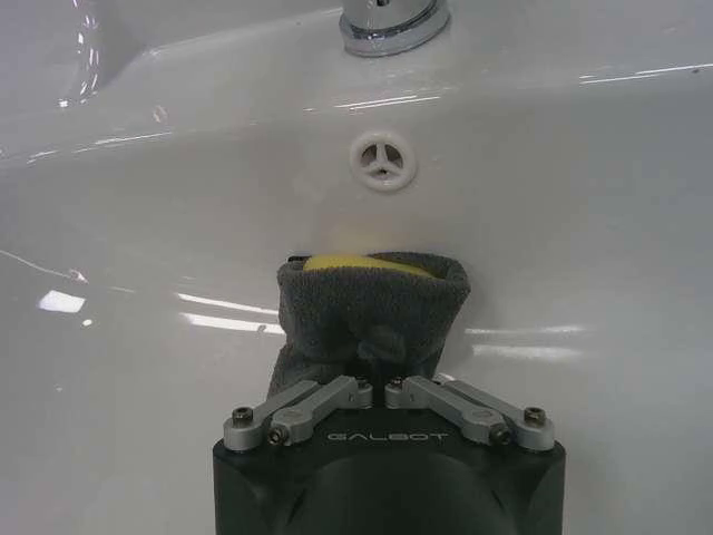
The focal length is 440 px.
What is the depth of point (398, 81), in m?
0.173
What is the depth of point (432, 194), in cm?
18.0
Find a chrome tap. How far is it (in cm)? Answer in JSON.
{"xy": [386, 21], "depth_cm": 17.9}
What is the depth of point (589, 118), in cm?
14.5
